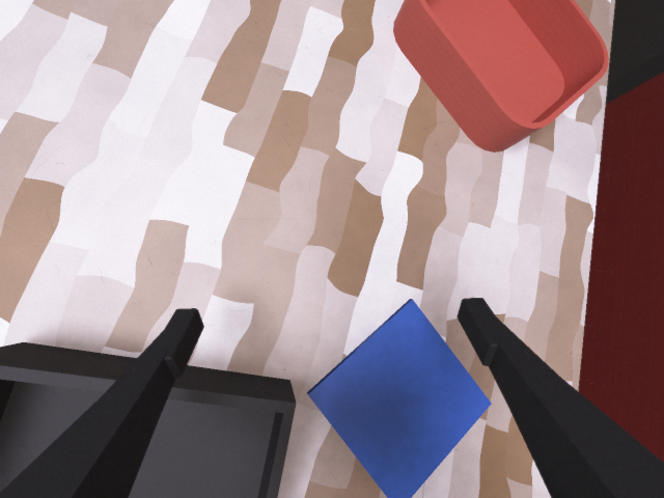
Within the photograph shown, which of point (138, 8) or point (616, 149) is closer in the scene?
point (138, 8)

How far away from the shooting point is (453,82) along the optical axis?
178 mm

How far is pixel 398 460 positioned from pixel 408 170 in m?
0.163

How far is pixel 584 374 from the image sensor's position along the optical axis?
431 millimetres

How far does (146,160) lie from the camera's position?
0.485ft

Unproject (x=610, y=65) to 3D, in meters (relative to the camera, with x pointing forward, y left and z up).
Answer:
(1.054, -1.020, 0.670)

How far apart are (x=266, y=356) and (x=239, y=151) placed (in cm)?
11.0

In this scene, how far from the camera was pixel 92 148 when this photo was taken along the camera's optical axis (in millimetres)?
143

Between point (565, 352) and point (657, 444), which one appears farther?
point (657, 444)

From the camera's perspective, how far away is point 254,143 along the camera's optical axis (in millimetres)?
161

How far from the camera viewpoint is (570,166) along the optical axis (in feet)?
0.692

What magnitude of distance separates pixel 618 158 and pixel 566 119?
0.405 meters

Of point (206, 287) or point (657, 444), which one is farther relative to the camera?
point (657, 444)

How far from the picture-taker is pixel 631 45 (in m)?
1.002

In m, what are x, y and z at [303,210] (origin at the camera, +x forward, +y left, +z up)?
(0.162, 0.016, 0.022)

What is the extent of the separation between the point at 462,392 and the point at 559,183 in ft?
0.533

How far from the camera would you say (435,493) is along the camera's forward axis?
0.155 meters

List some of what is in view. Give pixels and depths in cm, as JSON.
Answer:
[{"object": "tile", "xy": [400, 402], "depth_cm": 15.5}, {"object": "tray", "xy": [507, 55], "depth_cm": 20.9}]
